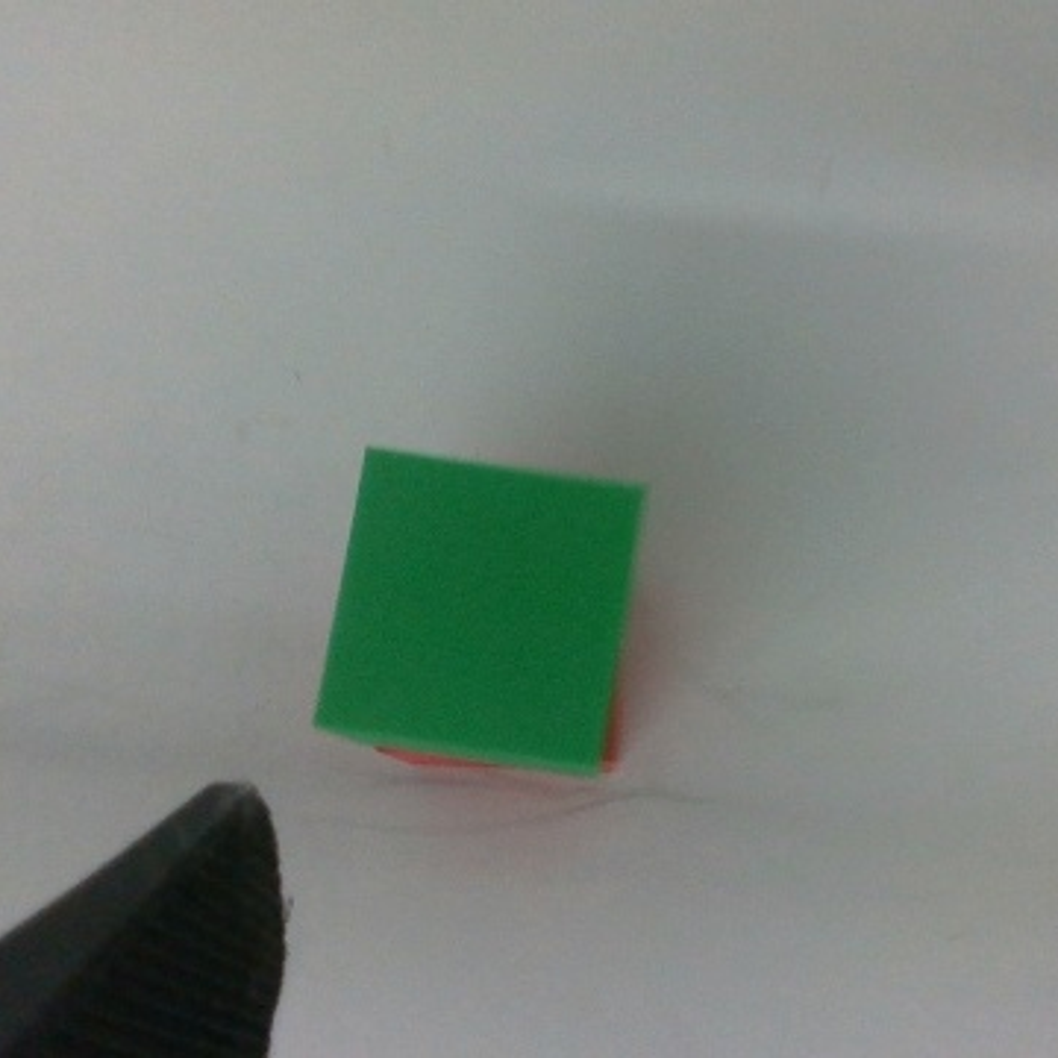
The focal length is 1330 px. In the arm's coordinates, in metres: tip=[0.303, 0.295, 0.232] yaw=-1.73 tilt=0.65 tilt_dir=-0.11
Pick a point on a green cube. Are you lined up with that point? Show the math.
Green cube: pixel (483, 603)
Going straight down, the gripper lands at: (663, 910)
Error right in the image ≈ -0.034 m
Error up in the image ≈ 0.051 m
Image right, in the arm's axes = (cos(yaw), sin(yaw)) = (cos(-1.73), sin(-1.73)) = (-0.159, -0.987)
Image up, in the arm's axes = (-sin(yaw), cos(yaw)) = (0.987, -0.159)
Move = error right × image right + error up × image up = -0.034 × (-0.159, -0.987) + 0.051 × (0.987, -0.159) = (0.056, 0.025) m
New position = tip + move = (0.303, 0.295) + (0.056, 0.025) = (0.359, 0.320) m
Distance to move = √(0.056² + 0.025²) = 0.061 m
Lined up (within 0.02 m)? 0.061 ≥ 0.02, so no
